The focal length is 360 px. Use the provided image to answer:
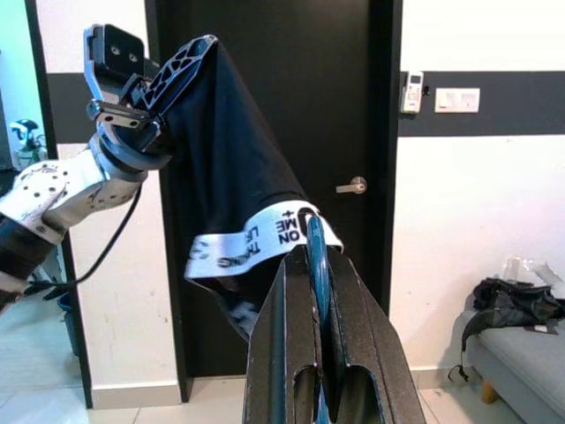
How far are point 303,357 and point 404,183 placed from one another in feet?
3.910

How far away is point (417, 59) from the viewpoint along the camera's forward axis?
109.2cm

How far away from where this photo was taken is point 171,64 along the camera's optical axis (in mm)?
275

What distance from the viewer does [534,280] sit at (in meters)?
1.160

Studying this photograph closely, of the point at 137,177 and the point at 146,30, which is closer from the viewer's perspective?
the point at 137,177

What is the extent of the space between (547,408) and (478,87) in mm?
922

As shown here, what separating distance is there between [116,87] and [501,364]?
1.233 m

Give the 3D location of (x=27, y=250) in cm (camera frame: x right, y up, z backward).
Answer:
(-22.9, -3.8, -31.9)

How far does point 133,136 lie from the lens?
302mm

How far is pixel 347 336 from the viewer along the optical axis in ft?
0.233

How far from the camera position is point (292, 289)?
0.261ft

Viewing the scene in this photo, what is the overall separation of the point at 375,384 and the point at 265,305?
29mm

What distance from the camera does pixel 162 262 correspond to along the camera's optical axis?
3.859 ft

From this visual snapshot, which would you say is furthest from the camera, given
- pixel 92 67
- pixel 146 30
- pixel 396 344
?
pixel 146 30

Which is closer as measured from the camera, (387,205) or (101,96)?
(101,96)

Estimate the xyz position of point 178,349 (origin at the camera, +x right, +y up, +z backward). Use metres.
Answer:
(-0.363, -0.494, -1.243)

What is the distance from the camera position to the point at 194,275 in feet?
0.772
